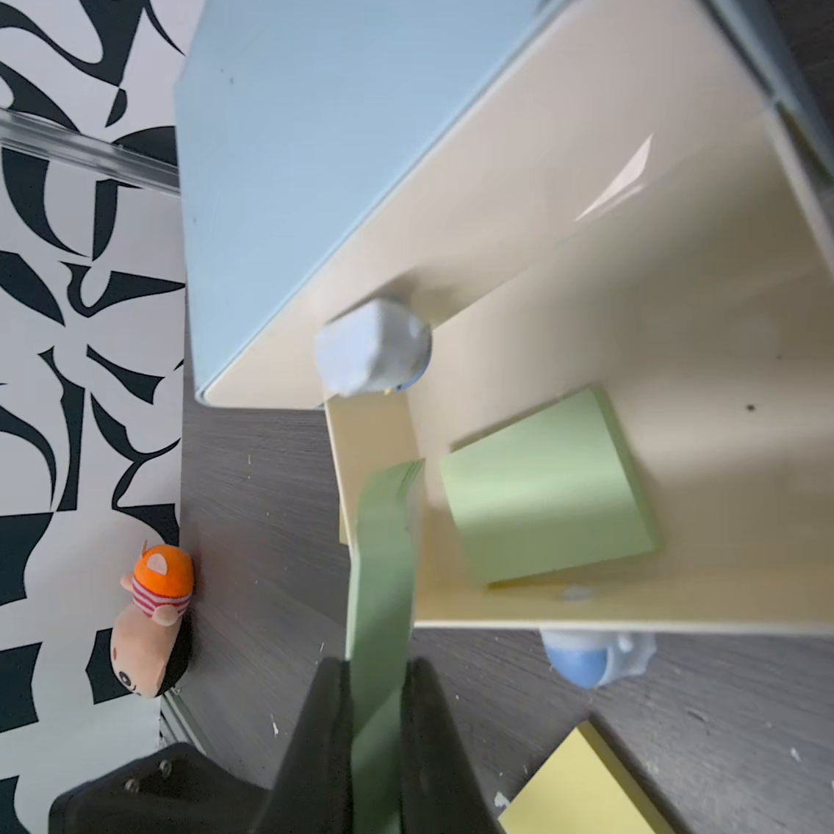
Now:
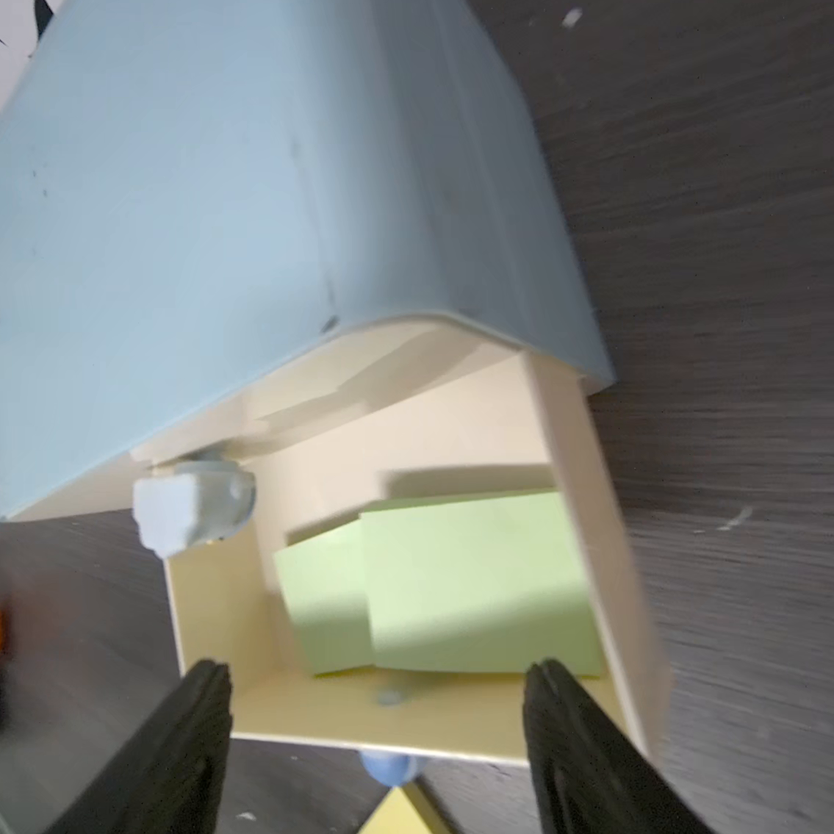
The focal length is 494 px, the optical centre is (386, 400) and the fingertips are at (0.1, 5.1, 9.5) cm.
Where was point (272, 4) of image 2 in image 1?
out of view
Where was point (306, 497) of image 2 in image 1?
[473, 405]
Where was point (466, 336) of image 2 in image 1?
[707, 40]
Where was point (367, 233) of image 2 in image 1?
out of view
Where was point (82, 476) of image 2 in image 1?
[272, 324]
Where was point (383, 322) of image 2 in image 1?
out of view
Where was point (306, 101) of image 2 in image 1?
out of view
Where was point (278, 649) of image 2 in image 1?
[444, 566]
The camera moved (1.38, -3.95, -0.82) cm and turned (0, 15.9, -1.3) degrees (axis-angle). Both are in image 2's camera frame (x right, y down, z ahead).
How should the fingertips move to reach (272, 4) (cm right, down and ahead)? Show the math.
Match in image 1: out of view, so can't triangulate
Depth by eye ≈ 9.3 cm
Right of the camera ≈ -2.1 cm
Down from the camera ≈ -7.0 cm
From the fingertips = (right, down, depth) − fingertips = (-2.1, -7.0, 9.3) − (0.1, 5.1, 9.5) = (-2.2, -12.1, -0.2) cm
Between the fingers? no
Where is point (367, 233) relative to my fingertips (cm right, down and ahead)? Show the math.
Match in image 1: out of view, so can't triangulate
Depth by eye ≈ 8.4 cm
Right of the camera = (x − centre x) × depth ÷ focal length = (367 − 386) × 8.4 ÷ 494 = -0.3 cm
Down from the camera = (y − centre y) × depth ÷ focal length = (233 − 400) × 8.4 ÷ 494 = -2.8 cm
From the fingertips = (right, down, depth) − fingertips = (-0.3, -2.8, 8.4) − (0.1, 5.1, 9.5) = (-0.4, -7.9, -1.1) cm
Between the fingers? no
